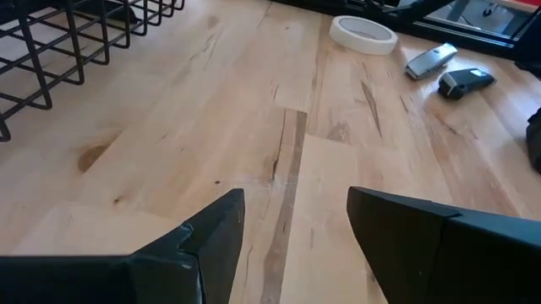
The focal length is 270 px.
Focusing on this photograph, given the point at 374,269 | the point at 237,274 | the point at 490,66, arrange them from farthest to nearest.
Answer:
the point at 490,66, the point at 237,274, the point at 374,269

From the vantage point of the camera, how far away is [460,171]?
234 millimetres

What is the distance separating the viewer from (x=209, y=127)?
0.217 meters

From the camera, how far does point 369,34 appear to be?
42.6 centimetres

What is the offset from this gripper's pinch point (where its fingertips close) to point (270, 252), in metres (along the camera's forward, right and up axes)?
(0.042, -0.012, -0.035)

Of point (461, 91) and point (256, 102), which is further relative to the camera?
point (461, 91)

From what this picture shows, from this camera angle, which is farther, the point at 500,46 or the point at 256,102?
the point at 500,46

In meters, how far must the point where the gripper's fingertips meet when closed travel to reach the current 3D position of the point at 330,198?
0.084

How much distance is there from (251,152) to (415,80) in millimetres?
262

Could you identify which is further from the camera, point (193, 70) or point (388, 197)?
point (193, 70)

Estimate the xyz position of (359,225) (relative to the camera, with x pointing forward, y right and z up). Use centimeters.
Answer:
(9.4, 3.0, -2.5)

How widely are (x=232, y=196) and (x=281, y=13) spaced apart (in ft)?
1.405

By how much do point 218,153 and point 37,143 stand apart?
11.6cm

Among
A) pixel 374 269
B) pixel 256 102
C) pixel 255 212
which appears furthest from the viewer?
pixel 256 102

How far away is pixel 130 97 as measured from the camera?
22.6 centimetres

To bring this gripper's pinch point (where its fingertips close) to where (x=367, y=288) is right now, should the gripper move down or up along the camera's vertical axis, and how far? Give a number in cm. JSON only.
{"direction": "down", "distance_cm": 5.3}

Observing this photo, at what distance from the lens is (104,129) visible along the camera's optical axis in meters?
0.195

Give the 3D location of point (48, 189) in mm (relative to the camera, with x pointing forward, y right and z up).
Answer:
(154, -128, -20)

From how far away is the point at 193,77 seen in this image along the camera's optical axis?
26.5 centimetres

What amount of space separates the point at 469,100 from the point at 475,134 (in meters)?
0.079

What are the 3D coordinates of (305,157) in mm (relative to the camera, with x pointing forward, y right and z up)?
(212, 25, -2)

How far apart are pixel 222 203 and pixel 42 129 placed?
174 mm

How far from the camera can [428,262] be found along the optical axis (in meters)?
0.061

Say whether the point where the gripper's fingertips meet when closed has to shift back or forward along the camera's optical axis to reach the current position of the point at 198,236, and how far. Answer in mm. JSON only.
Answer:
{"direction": "back", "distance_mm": 44}

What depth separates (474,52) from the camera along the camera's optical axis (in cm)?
47.5

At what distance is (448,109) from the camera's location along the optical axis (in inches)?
12.19

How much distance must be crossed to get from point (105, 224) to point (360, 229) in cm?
13.1
